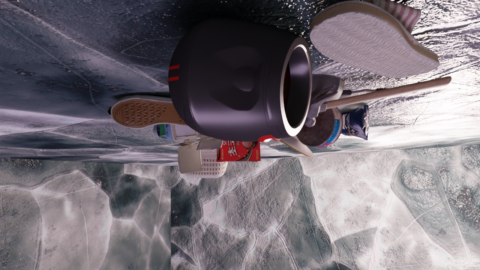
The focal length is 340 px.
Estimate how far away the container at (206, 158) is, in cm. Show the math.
Opposite edges: (178, 162), (227, 162)
Real size across the line of sight ≈ 18.2 cm
Size in pixels = 227 - 178 = 49 px
Depth = focal length · real size / size in pixels = 340 · 18.2 / 49 = 126.3 cm
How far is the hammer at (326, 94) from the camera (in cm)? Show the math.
Opposite edges: (304, 123), (451, 77)
Real size across the line of sight ≈ 34.0 cm
Size in pixels = √((451 - 304)² + (123 - 77)²) = 154 px
Depth = focal length · real size / size in pixels = 340 · 34.0 / 154 = 75.1 cm
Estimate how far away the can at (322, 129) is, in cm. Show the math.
Opposite edges: (302, 143), (340, 111)
Real size across the line of sight ≈ 13.5 cm
Size in pixels = √((340 - 302)² + (143 - 111)²) = 50 px
Depth = focal length · real size / size in pixels = 340 · 13.5 / 50 = 91.8 cm
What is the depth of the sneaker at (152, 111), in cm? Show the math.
Opposite edges: (110, 114), (175, 109)
Real size across the line of sight ≈ 16.4 cm
Size in pixels = √((175 - 110)² + (114 - 109)²) = 65 px
Depth = focal length · real size / size in pixels = 340 · 16.4 / 65 = 85.8 cm
